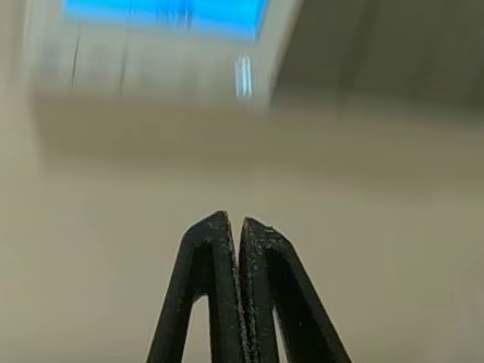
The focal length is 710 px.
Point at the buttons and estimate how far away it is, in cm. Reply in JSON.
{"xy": [132, 67], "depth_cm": 25.1}
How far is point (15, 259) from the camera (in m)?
0.322
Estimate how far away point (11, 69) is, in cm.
26.2
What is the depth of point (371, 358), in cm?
42.4
